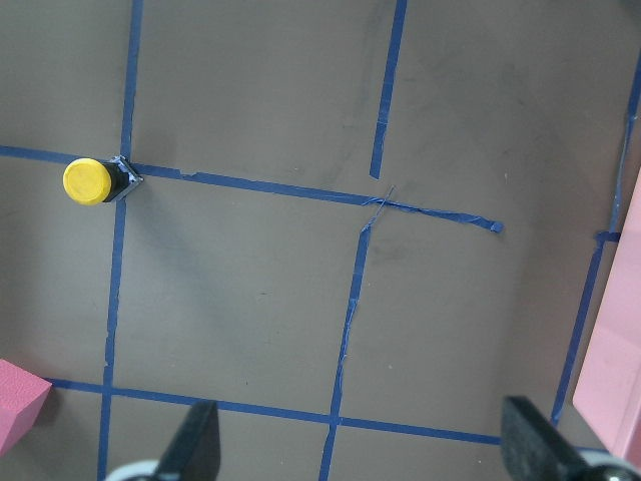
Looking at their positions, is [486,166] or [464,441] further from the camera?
[464,441]

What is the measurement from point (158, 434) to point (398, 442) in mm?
258

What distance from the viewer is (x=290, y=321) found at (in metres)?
0.48

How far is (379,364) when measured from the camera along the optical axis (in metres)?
0.49

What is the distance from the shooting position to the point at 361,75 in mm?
438

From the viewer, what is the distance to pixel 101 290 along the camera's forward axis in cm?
47.3

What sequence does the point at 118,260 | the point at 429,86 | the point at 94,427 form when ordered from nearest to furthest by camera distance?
the point at 429,86 < the point at 118,260 < the point at 94,427

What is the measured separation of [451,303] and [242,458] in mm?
280

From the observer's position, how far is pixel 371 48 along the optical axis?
0.43m

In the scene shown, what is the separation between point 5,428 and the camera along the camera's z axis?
1.419 ft

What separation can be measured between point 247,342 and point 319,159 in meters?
0.20

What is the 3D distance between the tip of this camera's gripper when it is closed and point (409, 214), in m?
0.32

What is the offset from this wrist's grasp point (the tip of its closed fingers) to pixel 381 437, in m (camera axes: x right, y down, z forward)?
(0.052, 0.153, 0.341)

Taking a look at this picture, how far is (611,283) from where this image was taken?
1.522ft

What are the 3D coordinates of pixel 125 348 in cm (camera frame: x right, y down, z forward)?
(-20.4, 11.0, 48.3)

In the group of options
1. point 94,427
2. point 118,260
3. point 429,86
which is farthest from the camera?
point 94,427

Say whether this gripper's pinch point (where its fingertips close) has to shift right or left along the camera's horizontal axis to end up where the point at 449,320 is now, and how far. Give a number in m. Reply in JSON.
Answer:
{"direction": "right", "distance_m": 0.119}

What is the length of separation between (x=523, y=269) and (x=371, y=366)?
0.18m

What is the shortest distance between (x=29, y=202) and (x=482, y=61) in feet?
1.50

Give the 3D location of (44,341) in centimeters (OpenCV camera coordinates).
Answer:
(-28.8, 10.3, 48.2)

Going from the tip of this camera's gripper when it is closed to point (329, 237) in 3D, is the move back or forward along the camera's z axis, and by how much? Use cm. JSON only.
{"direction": "forward", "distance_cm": 30.4}

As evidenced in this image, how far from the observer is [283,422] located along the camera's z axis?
1.634 feet

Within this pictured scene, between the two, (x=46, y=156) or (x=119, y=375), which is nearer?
(x=46, y=156)

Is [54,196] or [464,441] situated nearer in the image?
[54,196]

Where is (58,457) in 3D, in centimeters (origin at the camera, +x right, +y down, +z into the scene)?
(-28.7, 23.5, 50.5)

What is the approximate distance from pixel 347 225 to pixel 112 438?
1.118 ft

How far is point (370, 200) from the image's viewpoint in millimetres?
458
